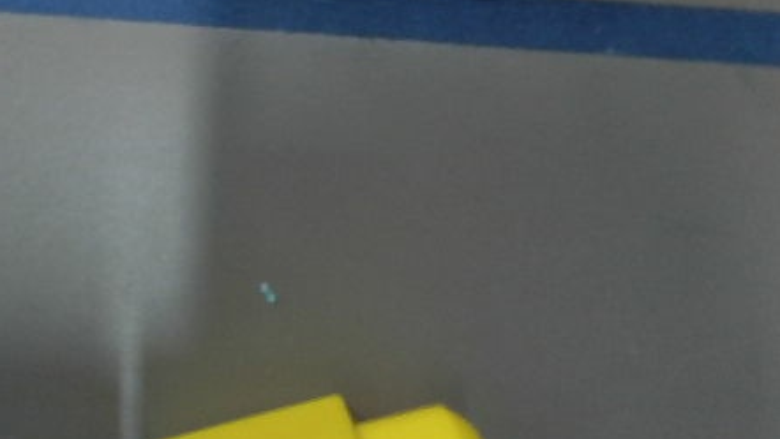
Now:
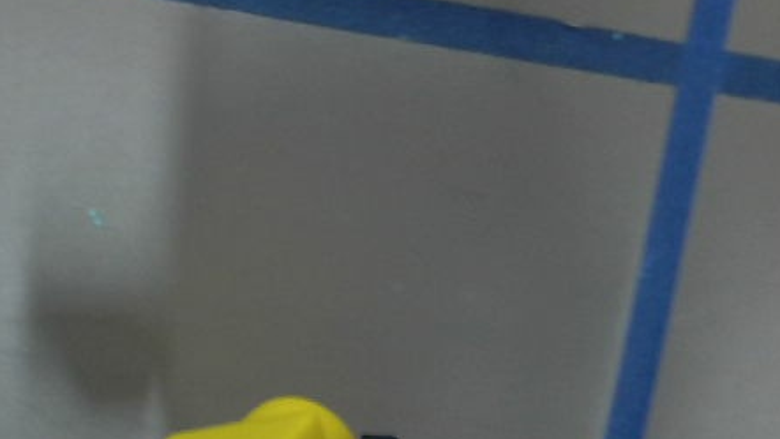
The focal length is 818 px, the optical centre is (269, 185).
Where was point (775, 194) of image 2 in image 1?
out of view
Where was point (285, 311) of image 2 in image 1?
[492, 385]
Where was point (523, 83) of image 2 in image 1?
[759, 93]
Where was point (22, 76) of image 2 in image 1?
[172, 136]
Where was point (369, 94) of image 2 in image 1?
[574, 122]
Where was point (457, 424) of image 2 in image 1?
out of view
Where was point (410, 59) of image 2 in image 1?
[620, 76]
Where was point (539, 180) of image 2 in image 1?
out of view
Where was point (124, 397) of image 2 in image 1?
out of view
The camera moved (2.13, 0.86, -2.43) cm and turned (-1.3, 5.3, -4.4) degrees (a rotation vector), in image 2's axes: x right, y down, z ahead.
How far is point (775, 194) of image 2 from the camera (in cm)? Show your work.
Same point in image 1: out of view, so can't triangulate
Depth ~ 19.6 cm
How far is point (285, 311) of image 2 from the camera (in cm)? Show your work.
Same point in image 1: (492, 385)
Lens distortion: small
Corrected for the turn = (492, 385) rotated by (1.3, -5.3, 4.4) degrees = (397, 375)
Shift in x = 397 - 285 = 112 px
Pixels from centre = 397 - 269 = 128 px
Depth = (focal length * move right - pixels from centre * move ahead) / shift = (818 * 2.13 - 128 * (-2.43)) / 112 = (1742.34 - (-311.04)) / 112 = 2053.38 / 112 = 18.3 cm
